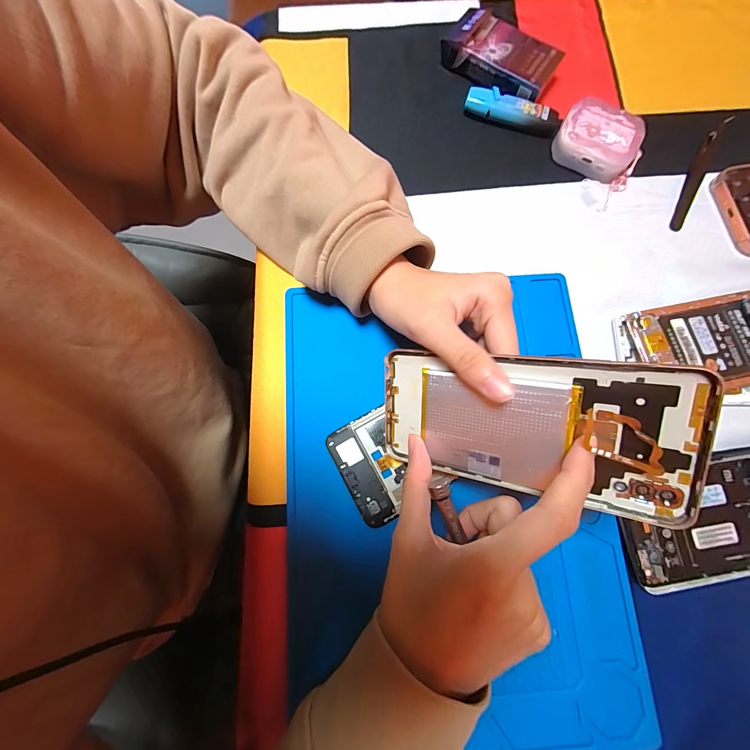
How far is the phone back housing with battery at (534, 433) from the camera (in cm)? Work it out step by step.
Opposite edges: (385, 425), (713, 448)
Physical span ≈ 17.8 cm
Span in pixels = √((713 - 385)² + (448 - 425)²) = 329 px
Focal length ≈ 320 px
Distance = focal length × physical span / span in pixels = 320 × 17.8 / 329 = 17.3 cm
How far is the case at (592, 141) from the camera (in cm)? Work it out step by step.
Opposite edges: (560, 126), (637, 158)
Physical span ≈ 7.2 cm
Span in pixels = √((637 - 560)² + (158 - 126)²) = 83 px
Distance = focal length × physical span / span in pixels = 320 × 7.2 / 83 = 27.8 cm
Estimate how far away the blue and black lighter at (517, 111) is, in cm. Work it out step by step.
Opposite edges: (466, 97), (559, 124)
Physical span ≈ 8.9 cm
Span in pixels = √((559 - 466)² + (124 - 97)²) = 97 px
Distance = focal length × physical span / span in pixels = 320 × 8.9 / 97 = 29.4 cm
